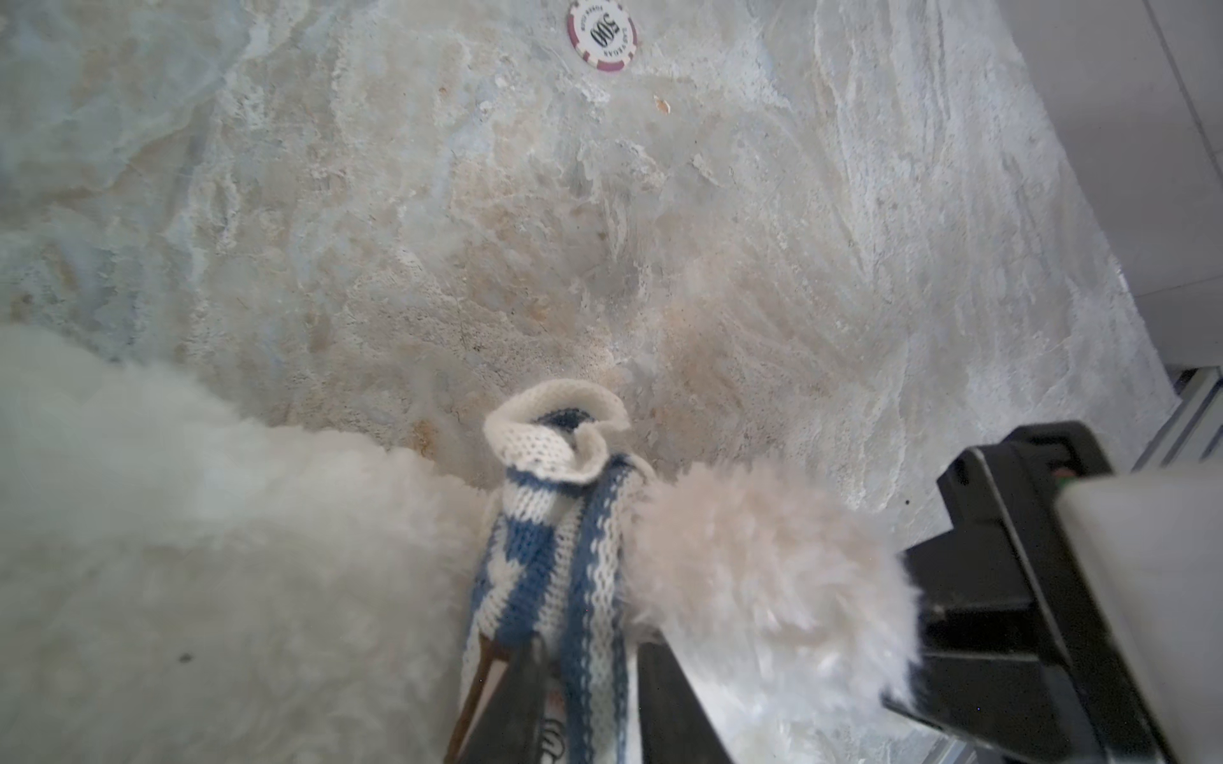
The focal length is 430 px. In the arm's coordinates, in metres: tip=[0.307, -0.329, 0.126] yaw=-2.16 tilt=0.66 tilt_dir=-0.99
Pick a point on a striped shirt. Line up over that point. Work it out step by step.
Striped shirt: pixel (562, 529)
Spot straight below the gripper: (586, 653)
Offset right in the image ~ -0.006 m
Offset up in the image ~ 0.025 m
Image right, in the arm's axes = (cos(yaw), sin(yaw)) = (cos(-2.16), sin(-2.16)) = (-0.556, -0.831)
Image up, in the arm's axes = (-sin(yaw), cos(yaw)) = (0.831, -0.556)
Move = offset right * image right + offset up * image up = -0.006 * (-0.556, -0.831) + 0.025 * (0.831, -0.556) = (0.024, -0.009) m
Target = tip + move = (0.307, -0.329) + (0.024, -0.009) = (0.331, -0.338) m
Length of the move = sqrt(0.024**2 + (-0.009)**2) = 0.026 m
Lined up before moving (within 0.02 m)? 0.026 >= 0.02, so no
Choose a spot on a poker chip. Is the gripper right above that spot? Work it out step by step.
Poker chip: pixel (600, 32)
Spot straight below the gripper: (586, 653)
Offset right in the image ~ 0.040 m
Offset up in the image ~ 0.265 m
Image right, in the arm's axes = (cos(yaw), sin(yaw)) = (cos(-2.16), sin(-2.16)) = (-0.556, -0.831)
Image up, in the arm's axes = (-sin(yaw), cos(yaw)) = (0.831, -0.556)
Move = offset right * image right + offset up * image up = 0.040 * (-0.556, -0.831) + 0.265 * (0.831, -0.556) = (0.198, -0.181) m
Target = tip + move = (0.307, -0.329) + (0.198, -0.181) = (0.505, -0.510) m
Length of the move = sqrt(0.198**2 + (-0.181)**2) = 0.268 m
Lined up (within 0.02 m)? 0.268 >= 0.02, so no
